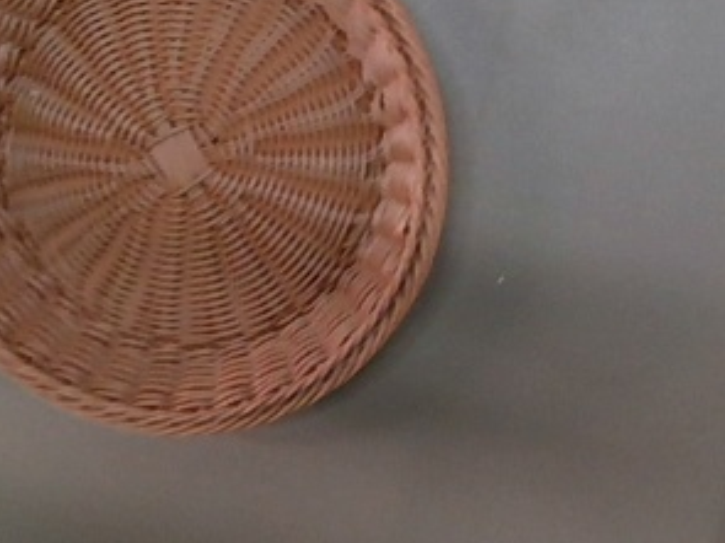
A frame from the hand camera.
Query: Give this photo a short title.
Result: Empty Woven Basket on Grey
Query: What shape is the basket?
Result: The basket is round.
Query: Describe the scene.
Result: A round, shallow woven basket in a reddish-brown colour sits at the upper left, partly cut off by the edges of the photo. It is empty and rests on a plain grey surface. A tiny pale speck lies on the surface to its right.
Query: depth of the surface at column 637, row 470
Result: 55.3 centimeters
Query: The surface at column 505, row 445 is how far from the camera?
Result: 56.0 centimeters
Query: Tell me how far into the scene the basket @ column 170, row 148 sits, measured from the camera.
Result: 54.1 centimeters
